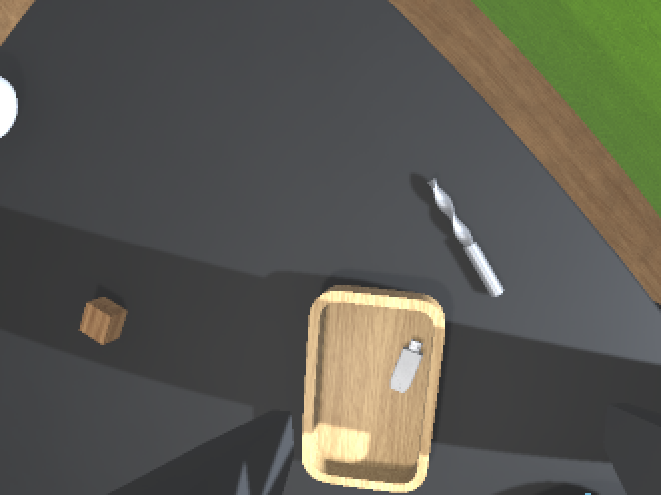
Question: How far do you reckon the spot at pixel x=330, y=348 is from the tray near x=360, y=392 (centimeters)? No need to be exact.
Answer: 4 centimeters

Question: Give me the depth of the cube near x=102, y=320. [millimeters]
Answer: 372 millimeters

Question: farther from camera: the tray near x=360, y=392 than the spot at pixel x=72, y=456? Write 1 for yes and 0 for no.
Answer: 0

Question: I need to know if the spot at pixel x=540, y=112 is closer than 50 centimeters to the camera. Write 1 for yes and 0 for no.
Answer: 0

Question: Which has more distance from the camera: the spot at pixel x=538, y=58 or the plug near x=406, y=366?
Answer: The spot at pixel x=538, y=58

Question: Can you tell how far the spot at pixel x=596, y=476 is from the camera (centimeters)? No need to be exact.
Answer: 34 centimeters

